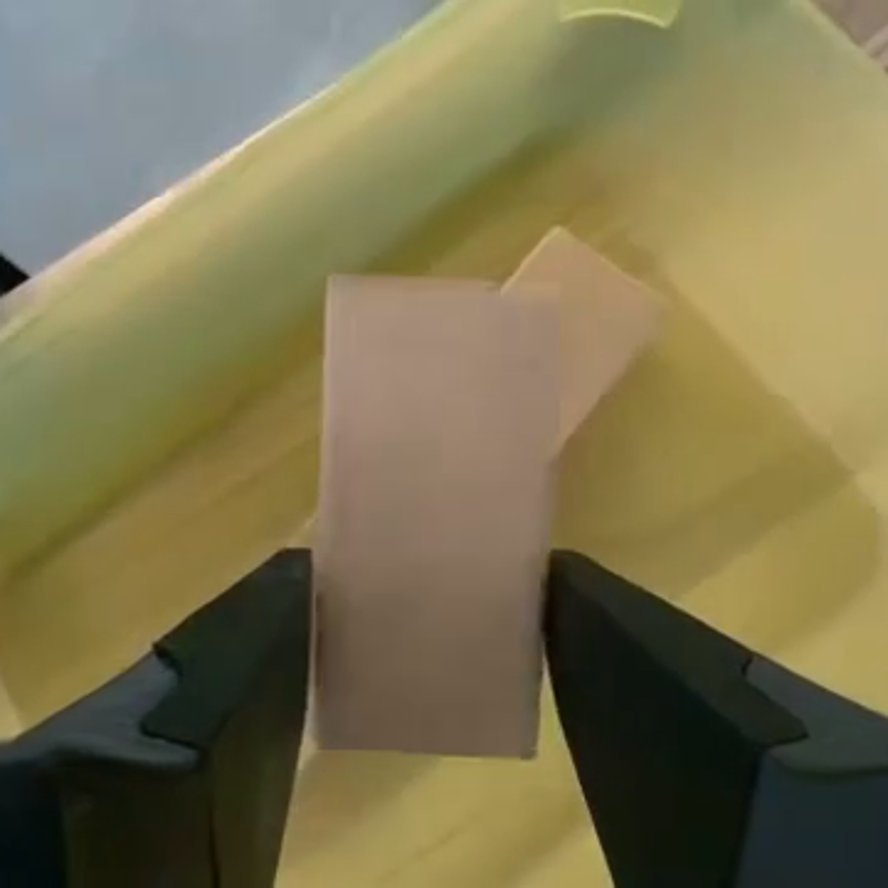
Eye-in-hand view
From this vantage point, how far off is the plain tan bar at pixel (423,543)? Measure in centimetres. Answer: About 10.2 cm.
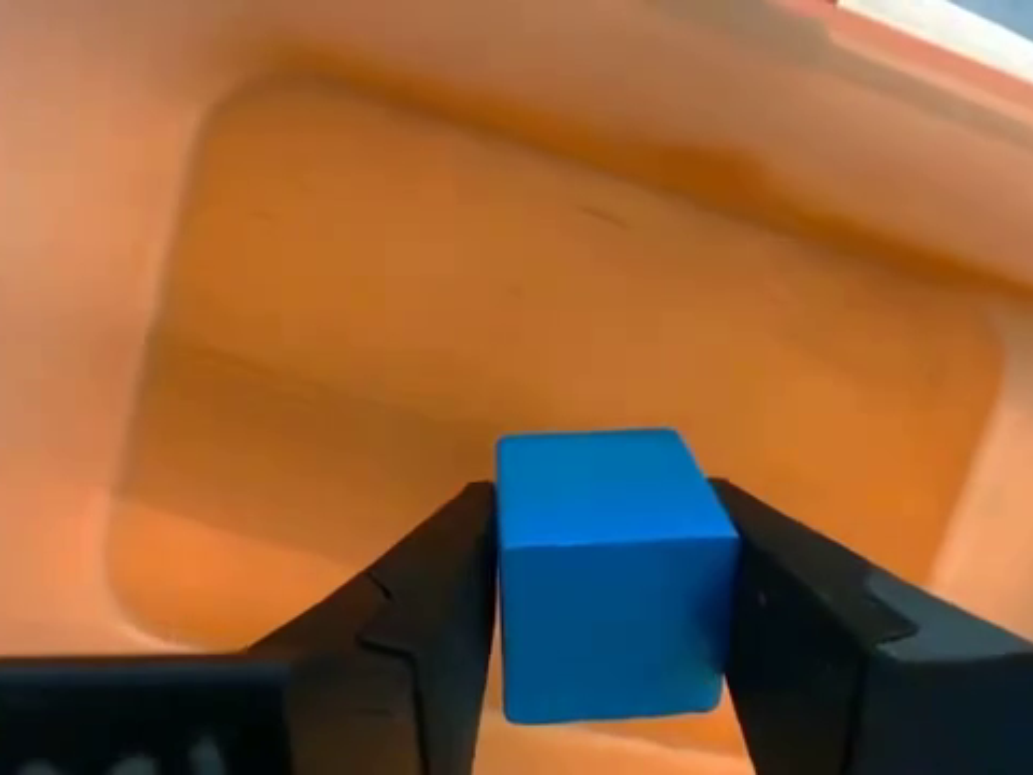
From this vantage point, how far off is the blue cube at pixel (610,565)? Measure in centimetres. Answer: About 8.4 cm.
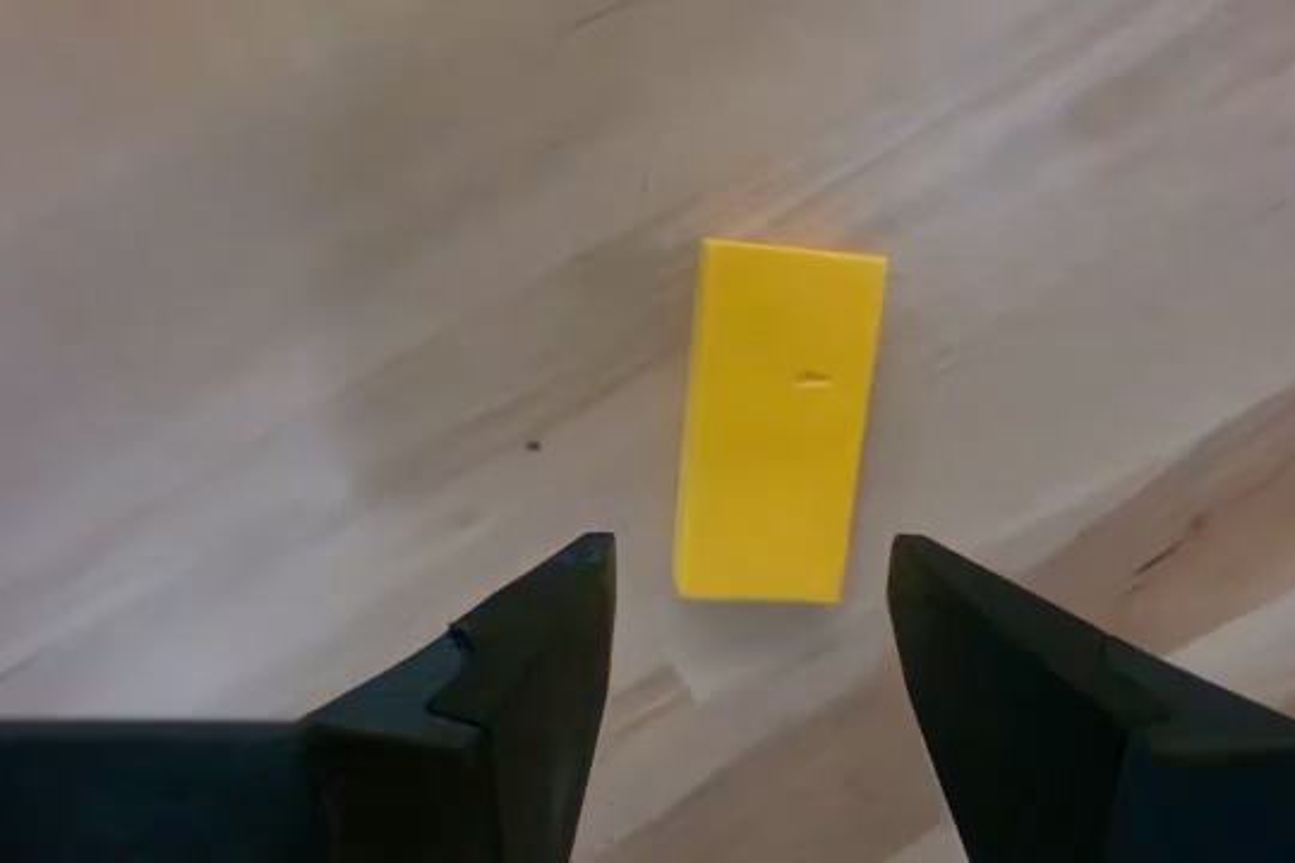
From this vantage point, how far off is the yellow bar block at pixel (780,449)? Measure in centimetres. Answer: About 12.9 cm.
